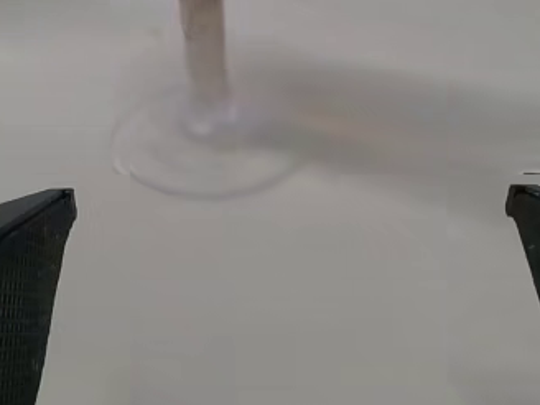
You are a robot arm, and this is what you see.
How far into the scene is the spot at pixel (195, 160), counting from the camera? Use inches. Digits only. 8.9
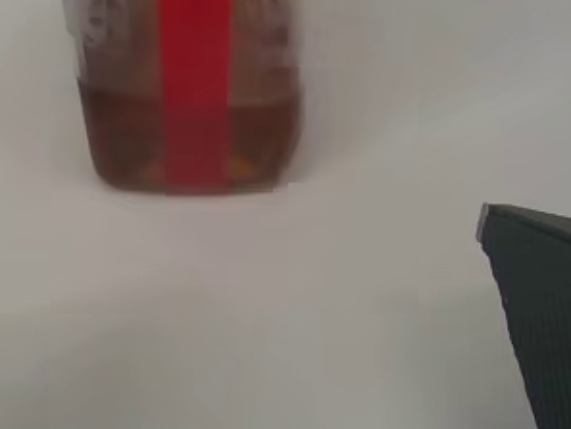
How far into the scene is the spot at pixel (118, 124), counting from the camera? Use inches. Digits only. 5.8
